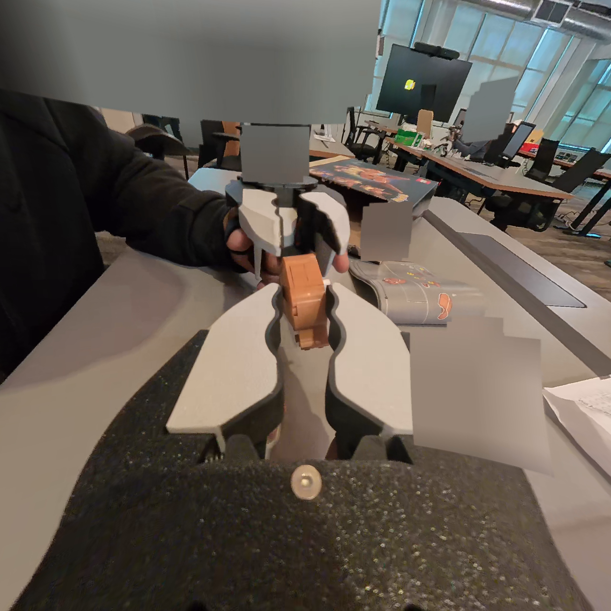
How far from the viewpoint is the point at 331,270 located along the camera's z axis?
1.246ft

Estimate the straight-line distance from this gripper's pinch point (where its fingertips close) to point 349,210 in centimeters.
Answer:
49.9

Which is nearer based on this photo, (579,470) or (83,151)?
(579,470)

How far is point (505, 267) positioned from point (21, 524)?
0.654 m

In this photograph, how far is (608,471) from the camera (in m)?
0.199

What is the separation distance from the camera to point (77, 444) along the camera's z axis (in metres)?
0.170

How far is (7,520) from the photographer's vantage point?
13.9 centimetres

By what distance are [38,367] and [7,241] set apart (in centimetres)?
10.0

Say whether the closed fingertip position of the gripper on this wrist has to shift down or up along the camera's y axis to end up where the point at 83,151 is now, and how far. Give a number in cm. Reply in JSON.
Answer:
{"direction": "up", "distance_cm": 16.3}

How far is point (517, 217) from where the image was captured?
231.9cm

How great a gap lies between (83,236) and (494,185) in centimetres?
246.9

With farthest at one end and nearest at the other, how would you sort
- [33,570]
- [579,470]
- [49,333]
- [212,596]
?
[49,333]
[579,470]
[33,570]
[212,596]

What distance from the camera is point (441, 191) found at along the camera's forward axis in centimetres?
290.2

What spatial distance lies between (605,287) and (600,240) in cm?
186.1

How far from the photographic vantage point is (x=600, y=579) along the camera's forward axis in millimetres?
154

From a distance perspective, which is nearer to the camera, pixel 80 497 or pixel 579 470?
pixel 80 497

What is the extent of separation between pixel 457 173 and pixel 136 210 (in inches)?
115.61

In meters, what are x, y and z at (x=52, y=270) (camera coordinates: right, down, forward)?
(-0.233, -0.032, 0.236)

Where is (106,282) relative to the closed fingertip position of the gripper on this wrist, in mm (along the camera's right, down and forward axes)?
(-230, -17, 152)

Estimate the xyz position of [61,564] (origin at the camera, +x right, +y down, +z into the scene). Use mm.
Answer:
(-40, 43, 42)

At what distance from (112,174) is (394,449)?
0.415 m

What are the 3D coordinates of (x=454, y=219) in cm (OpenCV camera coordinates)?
(38.2, -22.2, 65.8)

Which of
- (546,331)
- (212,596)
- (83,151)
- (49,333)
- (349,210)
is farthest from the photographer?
(349,210)

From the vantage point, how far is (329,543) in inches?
1.67

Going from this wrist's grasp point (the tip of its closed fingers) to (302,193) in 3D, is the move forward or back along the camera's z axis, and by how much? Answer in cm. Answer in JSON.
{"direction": "forward", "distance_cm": 8.1}

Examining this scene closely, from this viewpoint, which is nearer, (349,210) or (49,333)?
(49,333)

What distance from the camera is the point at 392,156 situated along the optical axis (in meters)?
4.493
